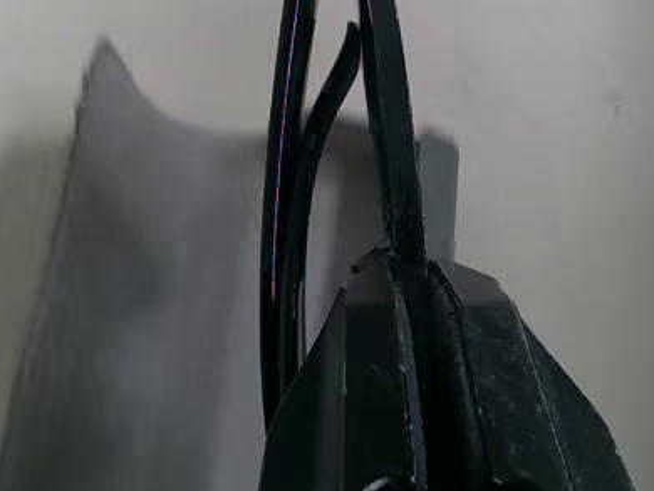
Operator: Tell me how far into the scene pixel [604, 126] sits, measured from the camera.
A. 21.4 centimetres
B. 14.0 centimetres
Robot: A
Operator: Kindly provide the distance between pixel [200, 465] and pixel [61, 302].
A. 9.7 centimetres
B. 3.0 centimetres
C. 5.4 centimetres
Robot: C
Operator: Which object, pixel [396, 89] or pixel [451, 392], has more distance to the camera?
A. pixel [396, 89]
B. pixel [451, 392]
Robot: A
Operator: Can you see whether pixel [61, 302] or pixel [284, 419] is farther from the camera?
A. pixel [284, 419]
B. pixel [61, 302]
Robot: B
